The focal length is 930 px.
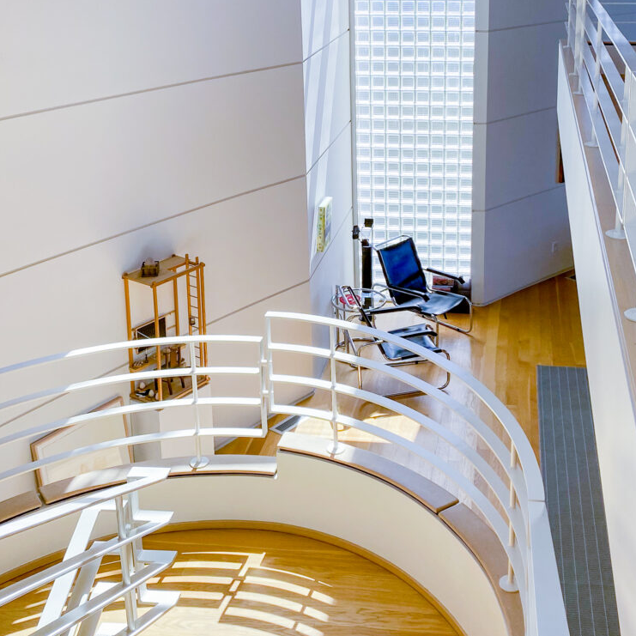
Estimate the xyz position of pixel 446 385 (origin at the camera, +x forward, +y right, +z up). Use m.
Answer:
(8.10, 1.12, -0.59)

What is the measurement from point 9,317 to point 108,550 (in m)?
2.55

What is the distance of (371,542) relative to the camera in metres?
5.00

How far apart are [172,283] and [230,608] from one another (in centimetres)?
240

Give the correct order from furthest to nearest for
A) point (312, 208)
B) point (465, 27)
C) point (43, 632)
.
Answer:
point (465, 27) > point (312, 208) > point (43, 632)

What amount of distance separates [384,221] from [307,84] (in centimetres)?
269

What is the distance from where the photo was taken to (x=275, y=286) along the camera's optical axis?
23.8 feet

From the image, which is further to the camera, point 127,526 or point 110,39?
point 110,39

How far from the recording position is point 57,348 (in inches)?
215

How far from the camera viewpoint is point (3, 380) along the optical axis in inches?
202

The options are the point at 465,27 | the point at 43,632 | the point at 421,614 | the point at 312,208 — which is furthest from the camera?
the point at 465,27

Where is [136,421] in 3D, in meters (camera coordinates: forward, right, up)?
(6.17, -1.21, -0.69)

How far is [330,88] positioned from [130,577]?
592 cm

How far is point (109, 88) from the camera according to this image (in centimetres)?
562

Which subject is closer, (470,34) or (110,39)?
(110,39)

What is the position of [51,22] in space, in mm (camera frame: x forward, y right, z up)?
(5182, -1469, 1623)

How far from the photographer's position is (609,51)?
695cm

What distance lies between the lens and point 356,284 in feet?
32.2

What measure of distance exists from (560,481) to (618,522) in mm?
4214

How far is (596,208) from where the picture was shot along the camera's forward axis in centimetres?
376

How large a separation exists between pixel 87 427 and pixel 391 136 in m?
5.01

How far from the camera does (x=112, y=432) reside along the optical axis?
614cm

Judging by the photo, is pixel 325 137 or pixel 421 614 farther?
pixel 325 137
